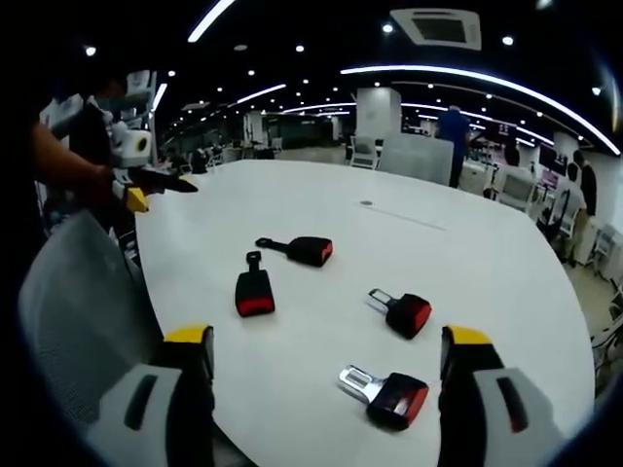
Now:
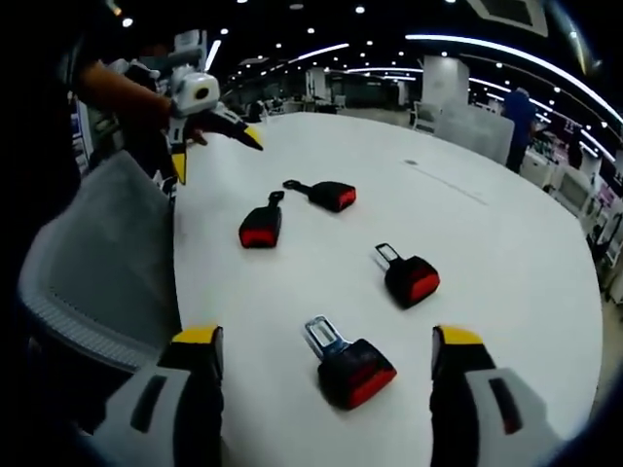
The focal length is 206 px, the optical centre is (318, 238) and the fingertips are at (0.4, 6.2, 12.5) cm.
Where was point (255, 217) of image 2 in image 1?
[246, 285]
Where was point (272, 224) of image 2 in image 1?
[267, 290]
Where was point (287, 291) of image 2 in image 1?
[304, 351]
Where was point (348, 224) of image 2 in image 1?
[333, 275]
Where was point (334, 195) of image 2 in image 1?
[316, 252]
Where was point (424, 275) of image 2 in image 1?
[420, 308]
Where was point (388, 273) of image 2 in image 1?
[388, 314]
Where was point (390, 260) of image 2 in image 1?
[385, 302]
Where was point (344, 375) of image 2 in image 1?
[390, 405]
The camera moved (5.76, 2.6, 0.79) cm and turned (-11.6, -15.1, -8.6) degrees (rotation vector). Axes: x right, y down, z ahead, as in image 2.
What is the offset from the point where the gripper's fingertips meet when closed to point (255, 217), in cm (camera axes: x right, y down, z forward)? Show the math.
In image 1: (246, 285)
Lens distortion: small
Corrected for the turn = (246, 285) rotated by (11.6, 15.1, 8.6) degrees = (301, 235)
Disparity in x = 301 − 255 = 46 px
Pixels from centre = 301 − 318 = -17 px
Depth = (focal length × move right − pixels from centre × move ahead) / disparity = (206 × 5.76 − (-17) × 0.79) / 46 = (1186.56 − (-13.43)) / 46 = 1199.99 / 46 = 26.1 cm
Right of the camera ≈ -8.3 cm
Down from the camera ≈ -2.8 cm
Offset = (right, down, depth) − fingertips = (-8.3, -2.8, 26.1) − (0.4, 6.2, 12.5) = (-8.7, -9.0, 13.6) cm
Between the fingers? no
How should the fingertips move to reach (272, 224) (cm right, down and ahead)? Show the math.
In image 1: (267, 290)
Lens distortion: small
Corrected for the turn = (267, 290) rotated by (11.6, 15.1, 8.6) degrees = (319, 243)
Disparity in x = 319 − 272 = 47 px
Pixels from centre = 319 − 318 = 1 px
Depth = (focal length × move right − pixels from centre × move ahead) / disparity = (206 × 5.76 − 1 × 0.79) / 47 = (1186.56 − 0.79) / 47 = 1185.77 / 47 = 25.2 cm
Right of the camera ≈ -5.8 cm
Down from the camera ≈ -1.8 cm
Offset = (right, down, depth) − fingertips = (-5.8, -1.8, 25.2) − (0.4, 6.2, 12.5) = (-6.2, -8.0, 12.7) cm
Between the fingers? no
